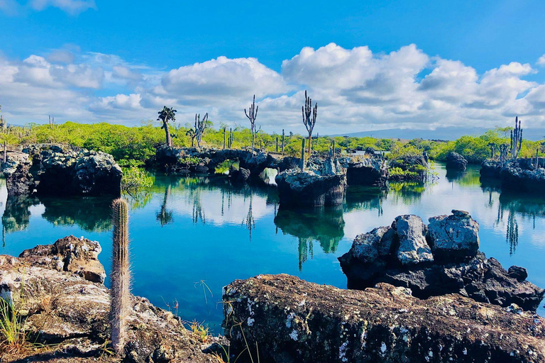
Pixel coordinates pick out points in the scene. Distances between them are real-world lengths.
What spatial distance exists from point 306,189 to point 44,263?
1741cm

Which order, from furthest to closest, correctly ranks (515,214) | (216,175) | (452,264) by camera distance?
1. (216,175)
2. (515,214)
3. (452,264)

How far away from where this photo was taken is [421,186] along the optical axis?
35.5m

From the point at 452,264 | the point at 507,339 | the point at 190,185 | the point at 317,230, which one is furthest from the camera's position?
the point at 190,185

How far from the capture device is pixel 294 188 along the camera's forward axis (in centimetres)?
2302

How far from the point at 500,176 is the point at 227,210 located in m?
33.5

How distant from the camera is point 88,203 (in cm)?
2203

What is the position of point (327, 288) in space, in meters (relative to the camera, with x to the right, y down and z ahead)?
(0.81, 1.58, 5.27)

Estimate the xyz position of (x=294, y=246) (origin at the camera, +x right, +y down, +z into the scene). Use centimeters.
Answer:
(95, 276, 1512)

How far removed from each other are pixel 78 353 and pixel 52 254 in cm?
507

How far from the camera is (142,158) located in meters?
45.8

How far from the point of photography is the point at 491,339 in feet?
12.1

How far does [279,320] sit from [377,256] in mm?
7243

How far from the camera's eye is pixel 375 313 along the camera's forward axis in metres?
4.22

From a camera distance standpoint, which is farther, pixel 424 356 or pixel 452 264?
pixel 452 264

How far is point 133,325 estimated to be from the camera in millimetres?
4477

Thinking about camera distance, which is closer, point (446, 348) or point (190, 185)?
point (446, 348)

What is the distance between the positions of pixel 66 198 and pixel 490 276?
2367cm

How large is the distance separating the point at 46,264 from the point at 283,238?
1066 cm

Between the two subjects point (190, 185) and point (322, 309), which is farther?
point (190, 185)

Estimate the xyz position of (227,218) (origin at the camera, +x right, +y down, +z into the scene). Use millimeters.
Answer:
(-2505, 2071, 19812)

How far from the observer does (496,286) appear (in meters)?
9.38

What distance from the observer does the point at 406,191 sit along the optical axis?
1248 inches
